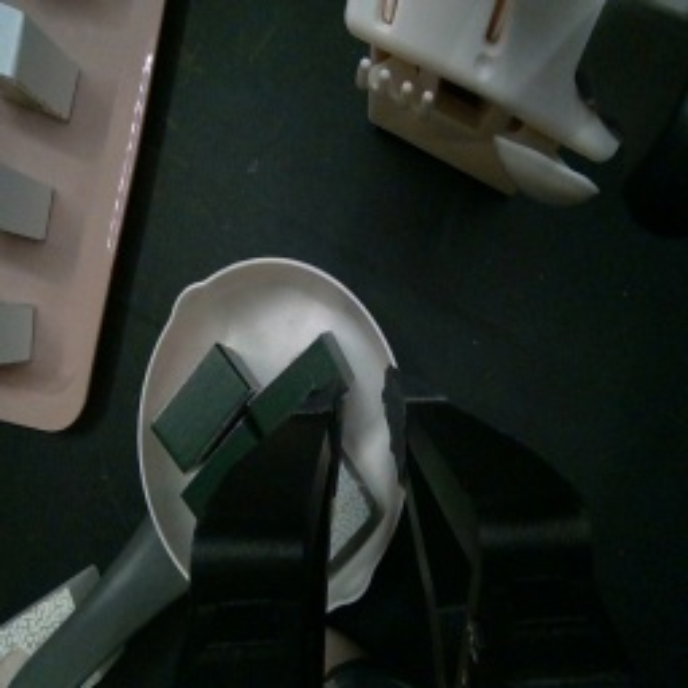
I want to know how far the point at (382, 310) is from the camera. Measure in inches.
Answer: That's 8.3 inches.
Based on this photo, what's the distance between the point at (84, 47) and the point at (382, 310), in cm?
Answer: About 18.2 centimeters, straight-line.
